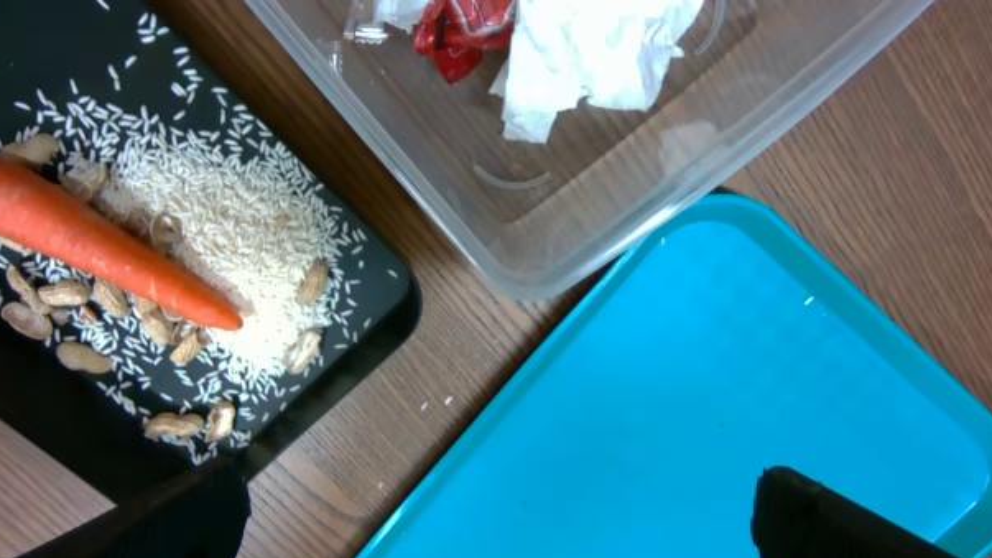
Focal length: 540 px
- Aim at the black tray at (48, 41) image vertical direction: up
- camera depth of the carrot: 9 in
- end effector approach offset of the black tray: 8 in
- left-right and up-down from the gripper's centerline to the carrot: left 8 in, then up 0 in
- the black tray left/right from fingers: left 8 in
